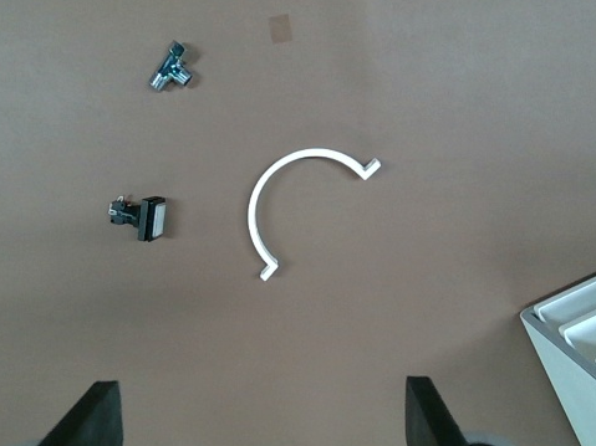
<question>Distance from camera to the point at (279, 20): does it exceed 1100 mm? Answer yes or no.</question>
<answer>No.</answer>
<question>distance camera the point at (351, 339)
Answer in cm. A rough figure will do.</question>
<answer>Approx. 63 cm.</answer>
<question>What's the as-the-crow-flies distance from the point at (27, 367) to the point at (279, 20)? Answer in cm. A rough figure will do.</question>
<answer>Approx. 54 cm.</answer>
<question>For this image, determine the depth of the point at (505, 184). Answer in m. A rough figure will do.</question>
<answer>Approx. 0.59 m.</answer>
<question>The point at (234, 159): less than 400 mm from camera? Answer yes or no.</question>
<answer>No.</answer>
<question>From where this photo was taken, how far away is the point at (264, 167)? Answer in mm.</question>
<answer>Approx. 581 mm.</answer>
